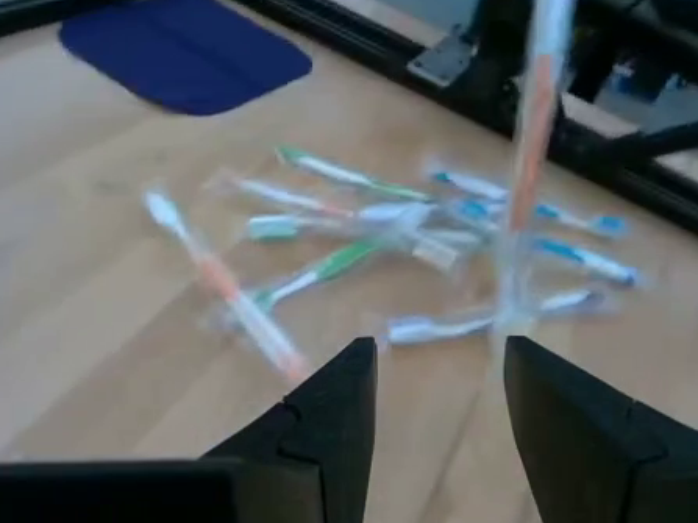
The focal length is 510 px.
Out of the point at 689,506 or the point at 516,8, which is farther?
the point at 516,8

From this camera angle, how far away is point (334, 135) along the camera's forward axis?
1.521 feet

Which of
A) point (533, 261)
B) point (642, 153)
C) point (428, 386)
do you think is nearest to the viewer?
point (428, 386)

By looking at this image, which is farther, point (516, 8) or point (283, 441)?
point (516, 8)

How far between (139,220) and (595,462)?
338 mm

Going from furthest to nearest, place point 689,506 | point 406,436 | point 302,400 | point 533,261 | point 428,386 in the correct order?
1. point 533,261
2. point 428,386
3. point 406,436
4. point 302,400
5. point 689,506

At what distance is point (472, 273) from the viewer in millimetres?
378

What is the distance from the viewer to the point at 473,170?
0.471 metres

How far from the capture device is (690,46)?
72.7 centimetres

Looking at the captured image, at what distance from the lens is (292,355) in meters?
0.303

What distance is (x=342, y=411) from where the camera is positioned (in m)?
0.071

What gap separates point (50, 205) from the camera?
1.133 ft

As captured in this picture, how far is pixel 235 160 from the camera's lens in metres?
0.412

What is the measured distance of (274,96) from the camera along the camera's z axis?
19.09 inches

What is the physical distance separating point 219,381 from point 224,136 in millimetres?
225

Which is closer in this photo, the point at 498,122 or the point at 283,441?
the point at 283,441

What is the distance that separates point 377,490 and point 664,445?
0.225 m

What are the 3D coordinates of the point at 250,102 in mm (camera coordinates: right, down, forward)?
(-89, -145, 471)

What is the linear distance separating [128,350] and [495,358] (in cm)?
22.3

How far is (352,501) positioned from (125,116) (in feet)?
1.366

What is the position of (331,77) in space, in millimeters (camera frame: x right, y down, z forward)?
(-17, -192, 532)

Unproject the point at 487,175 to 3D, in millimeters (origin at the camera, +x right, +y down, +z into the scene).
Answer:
(132, -81, 470)

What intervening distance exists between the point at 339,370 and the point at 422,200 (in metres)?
0.344
